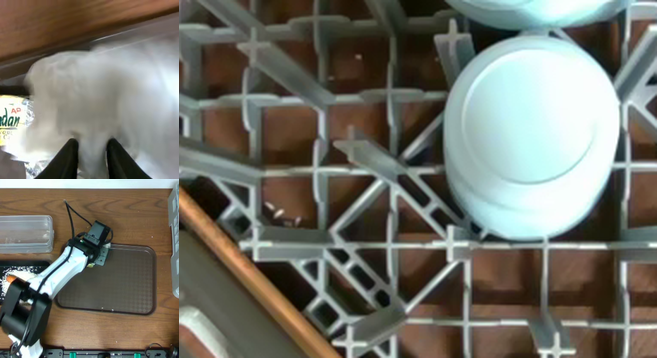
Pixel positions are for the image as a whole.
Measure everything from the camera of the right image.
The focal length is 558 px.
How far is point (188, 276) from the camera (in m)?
0.256
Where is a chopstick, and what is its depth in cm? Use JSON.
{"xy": [301, 326], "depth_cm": 27.6}
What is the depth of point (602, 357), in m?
0.285
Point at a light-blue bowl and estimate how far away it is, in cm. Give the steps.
Location: (530, 127)
Endpoints: (443, 137), (616, 137)
Apparent size = 616 - 443 = 173 px
Real size ≈ 5.6 cm
Depth = focal length · real size / apparent size = 558 · 5.6 / 173 = 18.1 cm
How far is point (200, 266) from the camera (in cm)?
26.9
